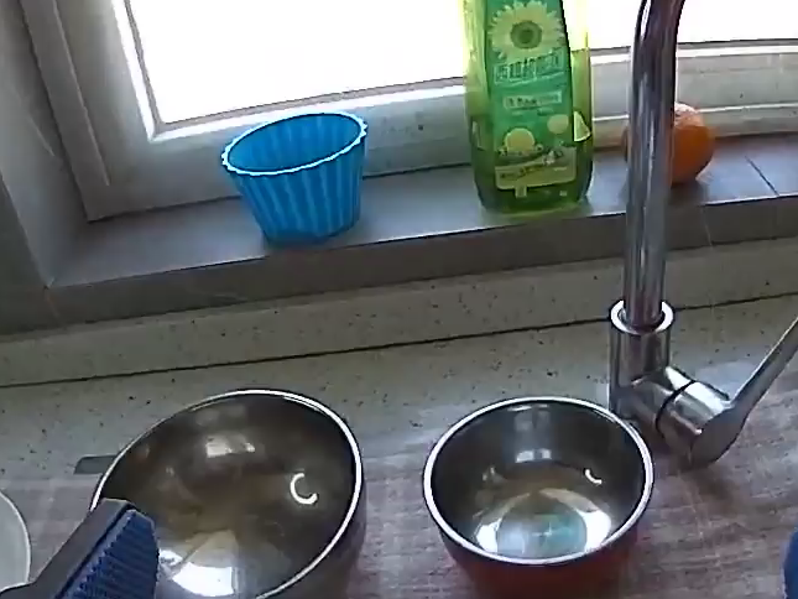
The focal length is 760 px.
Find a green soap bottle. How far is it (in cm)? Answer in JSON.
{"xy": [526, 57], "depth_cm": 49.3}
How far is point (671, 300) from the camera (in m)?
0.582
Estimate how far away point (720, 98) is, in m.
0.666
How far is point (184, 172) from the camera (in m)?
0.634
